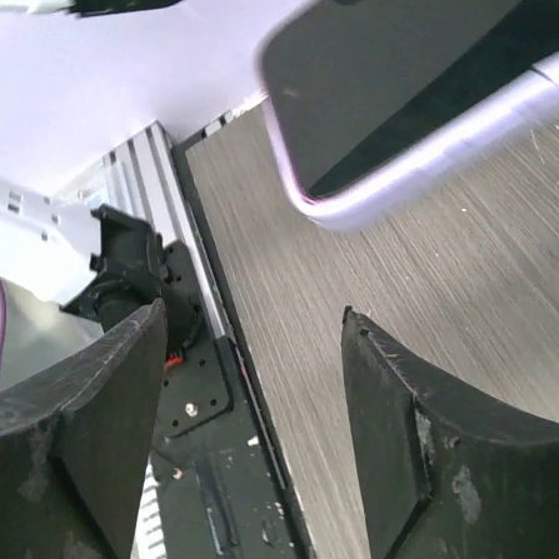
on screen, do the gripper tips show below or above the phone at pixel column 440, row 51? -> In the image, the gripper tips are below the phone at pixel column 440, row 51.
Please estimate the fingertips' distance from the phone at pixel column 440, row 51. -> The fingertips are 8.3 cm from the phone at pixel column 440, row 51.
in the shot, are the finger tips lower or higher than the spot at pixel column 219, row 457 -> In the shot, the finger tips appear higher than the spot at pixel column 219, row 457.
